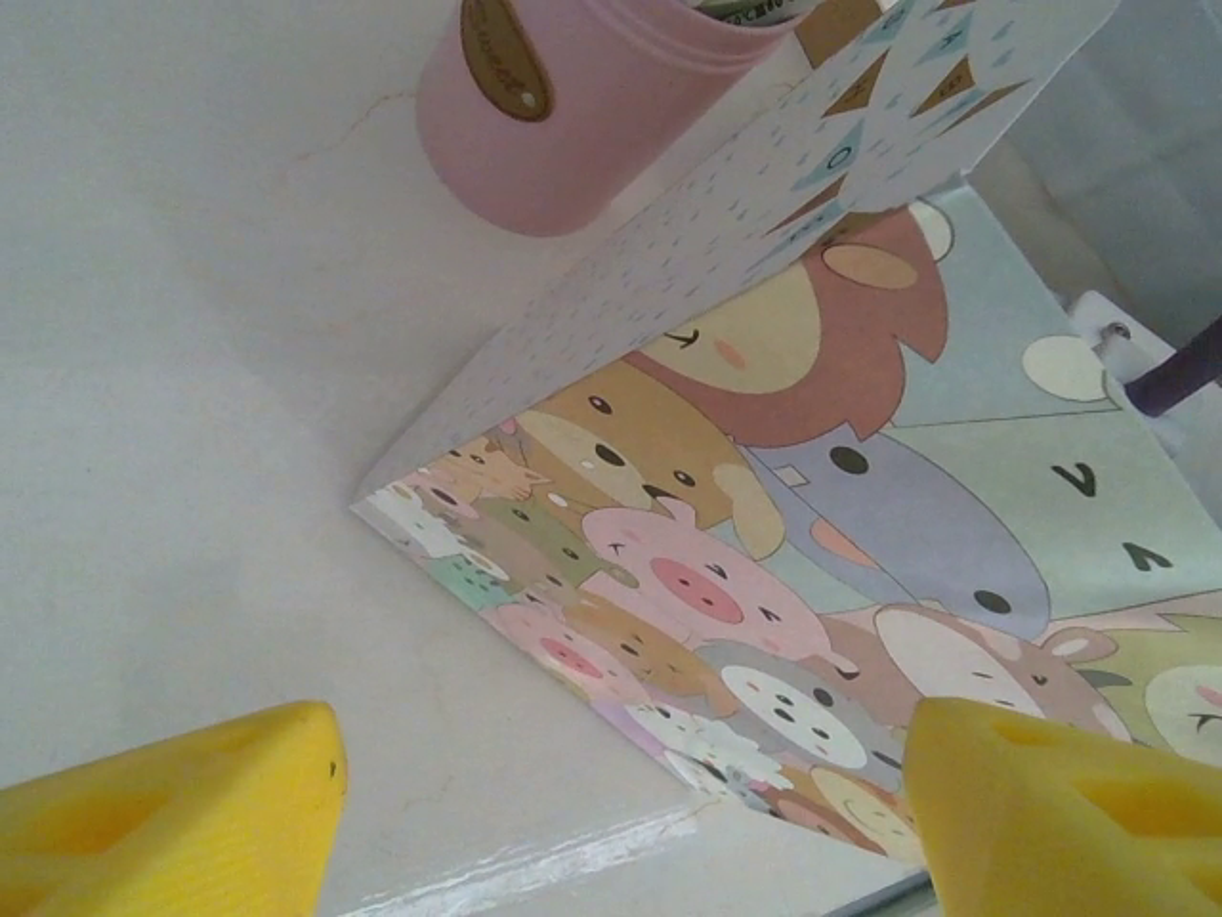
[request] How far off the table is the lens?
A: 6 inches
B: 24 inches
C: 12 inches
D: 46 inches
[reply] C
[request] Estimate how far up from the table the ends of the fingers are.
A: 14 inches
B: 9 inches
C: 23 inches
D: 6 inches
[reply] B
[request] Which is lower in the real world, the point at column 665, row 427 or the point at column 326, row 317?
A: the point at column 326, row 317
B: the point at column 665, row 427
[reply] A
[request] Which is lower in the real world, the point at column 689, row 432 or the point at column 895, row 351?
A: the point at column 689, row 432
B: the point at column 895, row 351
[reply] A
